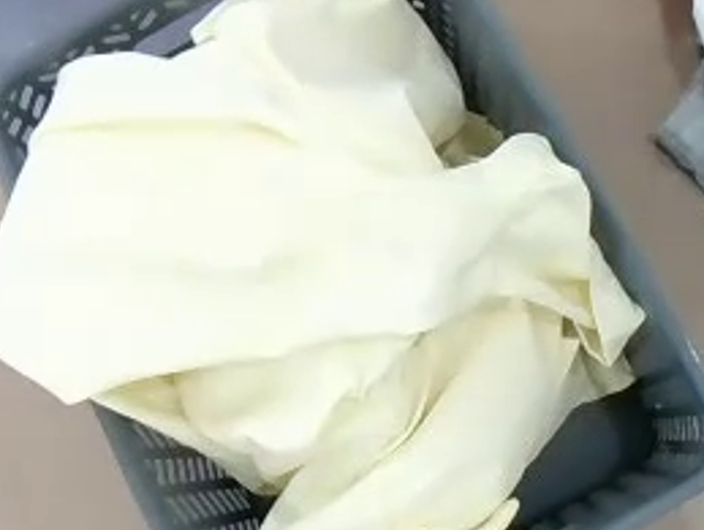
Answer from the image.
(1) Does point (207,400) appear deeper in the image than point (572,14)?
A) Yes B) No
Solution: B) No
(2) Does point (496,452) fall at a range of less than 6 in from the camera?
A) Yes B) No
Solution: B) No
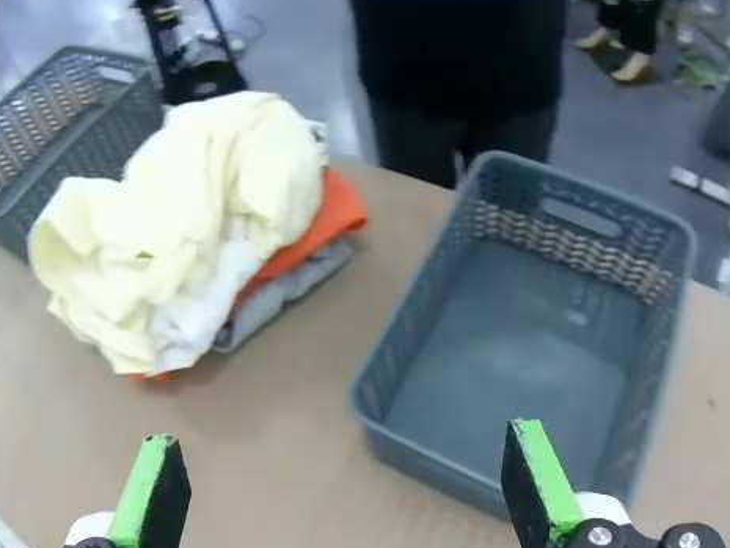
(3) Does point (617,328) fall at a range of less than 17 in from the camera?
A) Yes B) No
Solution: B) No
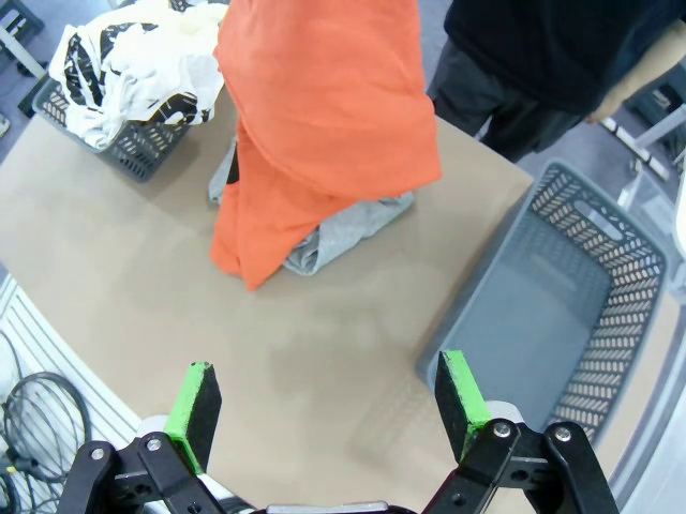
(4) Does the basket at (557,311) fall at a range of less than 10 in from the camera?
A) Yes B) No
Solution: B) No
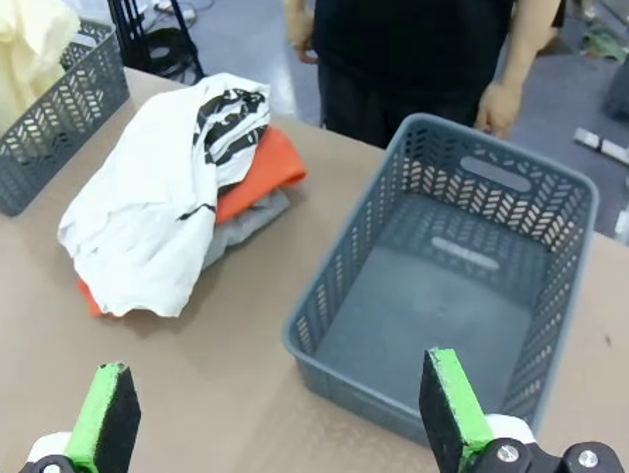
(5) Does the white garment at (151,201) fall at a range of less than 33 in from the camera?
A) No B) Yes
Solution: B) Yes
